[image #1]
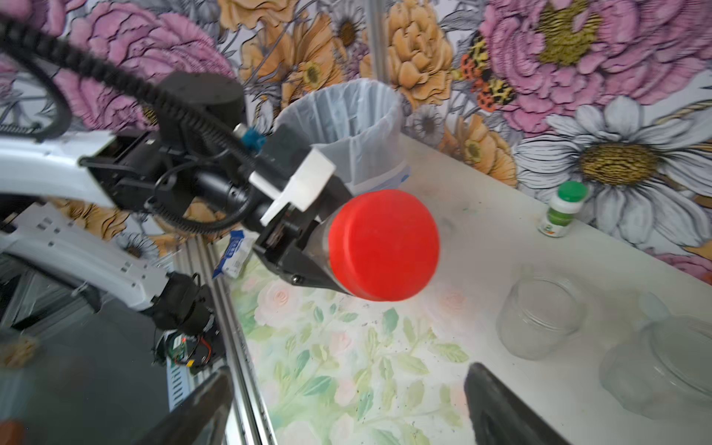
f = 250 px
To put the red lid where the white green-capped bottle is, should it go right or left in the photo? Right
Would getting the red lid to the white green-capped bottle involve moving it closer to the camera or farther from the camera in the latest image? Farther
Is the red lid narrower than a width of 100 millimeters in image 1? Yes
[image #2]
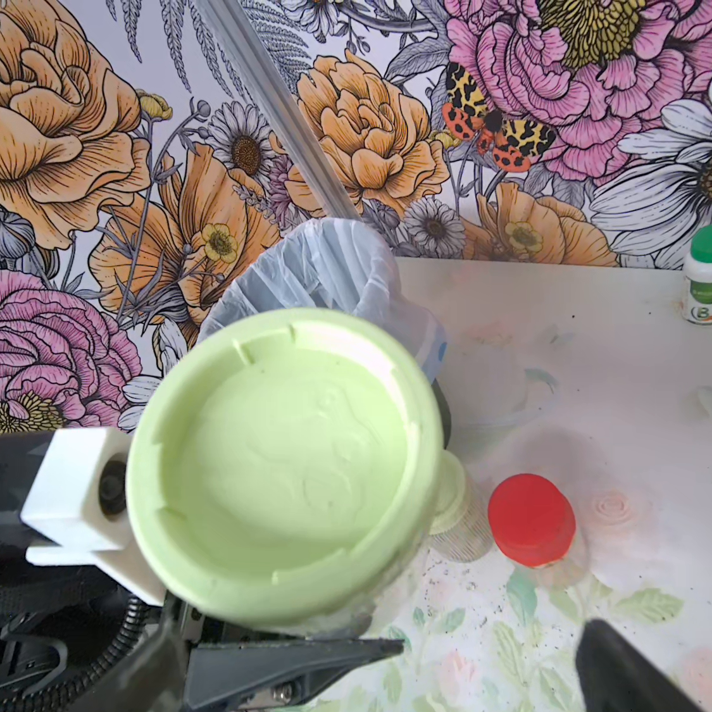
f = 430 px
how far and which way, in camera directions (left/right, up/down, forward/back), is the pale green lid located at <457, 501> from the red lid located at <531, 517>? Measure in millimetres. Left 56 millimeters, up 5 millimeters, forward 36 millimeters
